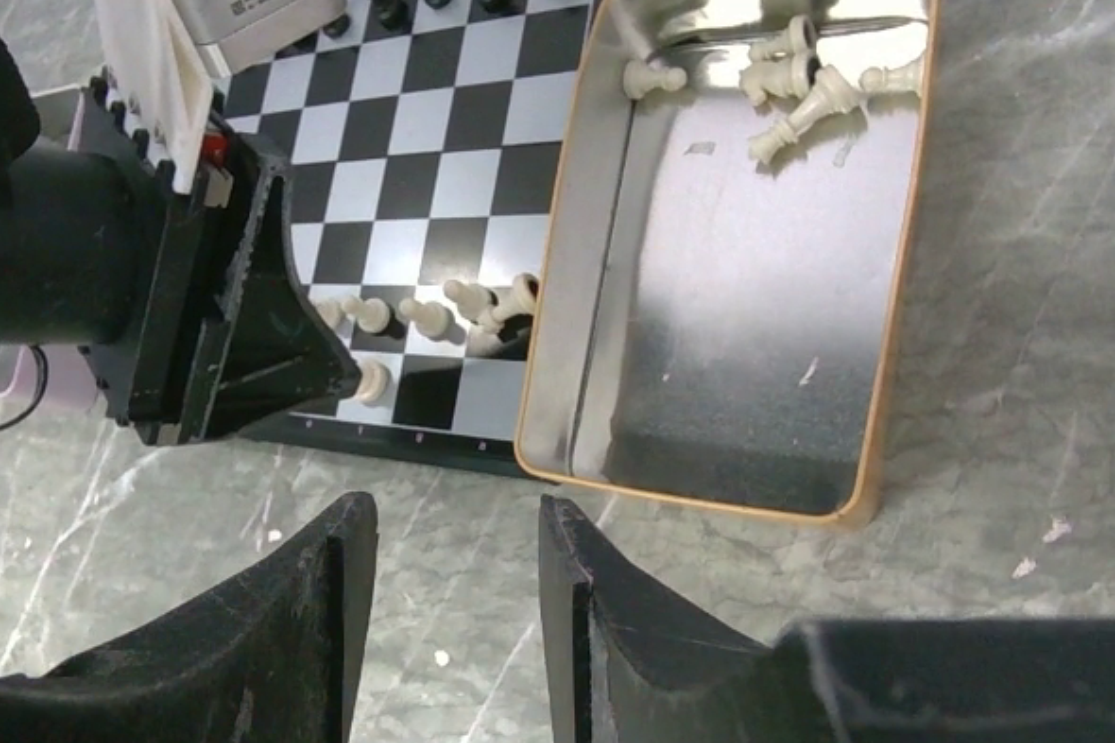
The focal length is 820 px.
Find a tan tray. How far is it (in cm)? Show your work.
Pixel: (720, 288)
Opposite edges: (555, 201), (905, 246)
Apparent span = sqrt((905 - 555)**2 + (246 - 201)**2) = 353 px
Physical span ~ 12.5 cm
Distance from the camera = focal length * physical span / apparent span = 820 * 12.5 / 353 = 29.0 cm
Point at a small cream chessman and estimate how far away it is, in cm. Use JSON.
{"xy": [836, 95], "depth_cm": 29.1}
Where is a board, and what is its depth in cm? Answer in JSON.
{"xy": [414, 118], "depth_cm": 39.0}
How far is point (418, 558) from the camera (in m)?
0.363
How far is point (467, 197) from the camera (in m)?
0.365
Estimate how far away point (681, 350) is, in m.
0.319
